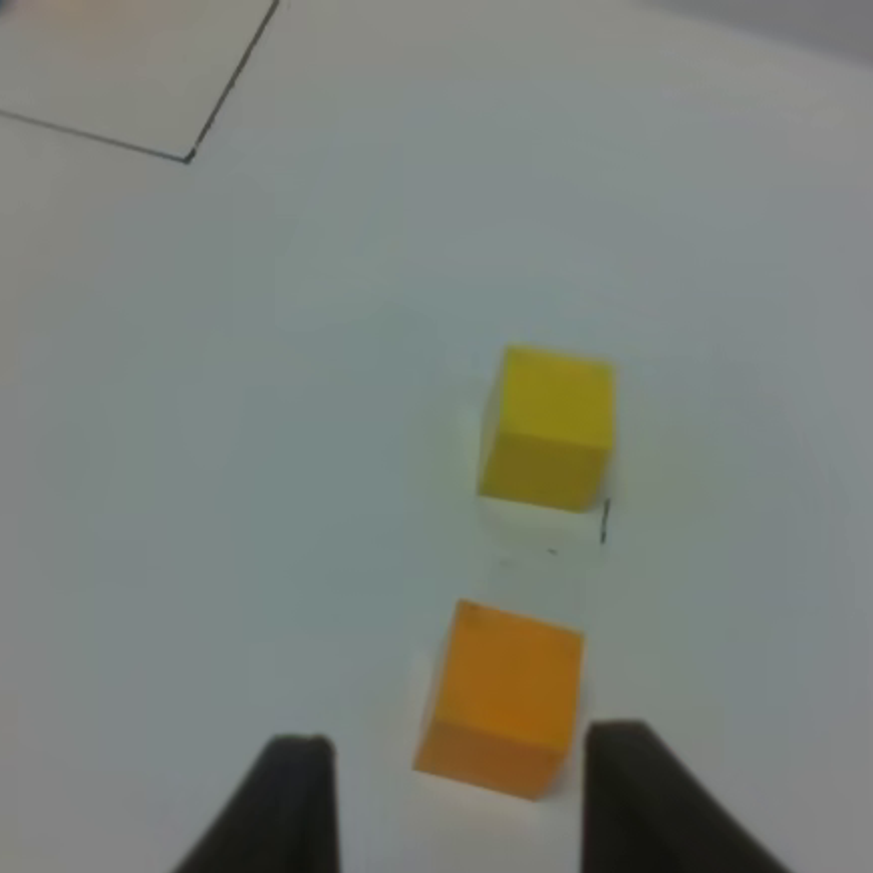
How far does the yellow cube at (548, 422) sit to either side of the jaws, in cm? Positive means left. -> -5.5
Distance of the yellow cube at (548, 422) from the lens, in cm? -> 41.8
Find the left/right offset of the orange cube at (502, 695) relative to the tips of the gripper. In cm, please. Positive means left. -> -3.1
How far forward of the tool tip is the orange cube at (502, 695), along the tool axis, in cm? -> 20.3
